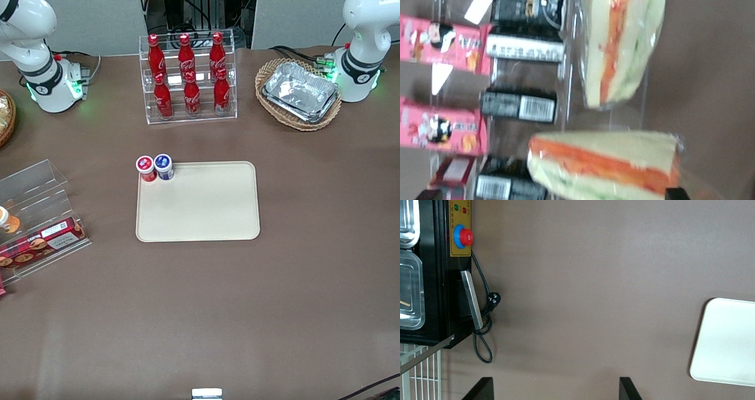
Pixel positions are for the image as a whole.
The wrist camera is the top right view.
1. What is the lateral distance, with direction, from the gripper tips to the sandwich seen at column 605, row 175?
0.029 m right.
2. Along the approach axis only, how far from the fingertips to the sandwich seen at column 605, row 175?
0.140 m.
